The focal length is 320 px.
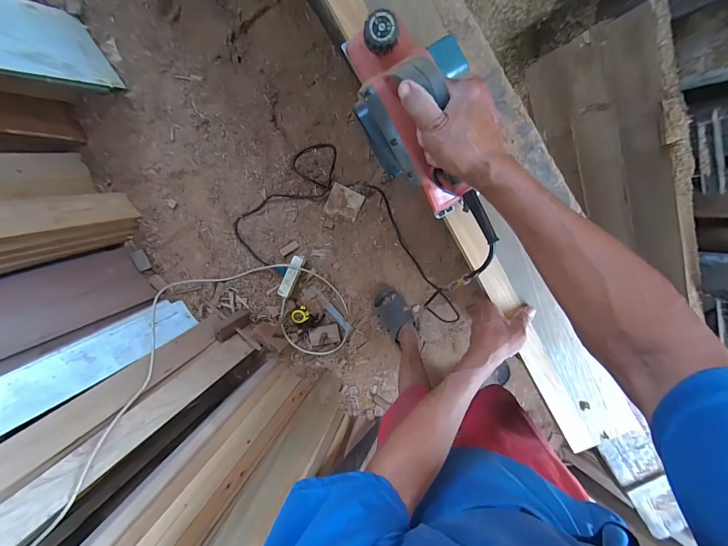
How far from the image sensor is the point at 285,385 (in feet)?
3.97

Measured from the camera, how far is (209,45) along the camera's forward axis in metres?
1.11

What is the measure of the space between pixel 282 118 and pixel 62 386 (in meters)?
1.06

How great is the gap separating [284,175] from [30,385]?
931mm

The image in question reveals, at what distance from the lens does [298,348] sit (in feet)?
4.06

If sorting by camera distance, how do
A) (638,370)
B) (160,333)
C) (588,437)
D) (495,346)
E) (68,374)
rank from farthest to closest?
1. (160,333)
2. (68,374)
3. (588,437)
4. (495,346)
5. (638,370)

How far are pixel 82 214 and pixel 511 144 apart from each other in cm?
128.3

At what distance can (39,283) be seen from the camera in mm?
1103

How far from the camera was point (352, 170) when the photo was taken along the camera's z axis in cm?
112.2

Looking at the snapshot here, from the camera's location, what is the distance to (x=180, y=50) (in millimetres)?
1126

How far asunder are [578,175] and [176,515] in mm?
1313

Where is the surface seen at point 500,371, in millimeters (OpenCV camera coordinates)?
(499, 361, 1159)

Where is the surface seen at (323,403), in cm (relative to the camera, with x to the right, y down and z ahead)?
(-14.4, 46.8, 113.7)

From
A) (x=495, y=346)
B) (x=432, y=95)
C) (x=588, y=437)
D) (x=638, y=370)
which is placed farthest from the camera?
(x=588, y=437)

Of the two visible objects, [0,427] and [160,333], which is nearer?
[0,427]

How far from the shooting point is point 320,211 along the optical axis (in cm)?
116.2

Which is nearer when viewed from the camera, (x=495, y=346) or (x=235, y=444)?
(x=495, y=346)

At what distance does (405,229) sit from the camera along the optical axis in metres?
1.14

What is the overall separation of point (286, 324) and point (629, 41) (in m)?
1.19

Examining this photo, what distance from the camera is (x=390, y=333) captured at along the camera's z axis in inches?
47.90

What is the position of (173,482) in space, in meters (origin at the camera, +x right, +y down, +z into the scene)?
(-0.492, 0.542, 0.817)

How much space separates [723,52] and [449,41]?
1.842 feet

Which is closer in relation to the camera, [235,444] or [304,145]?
[235,444]
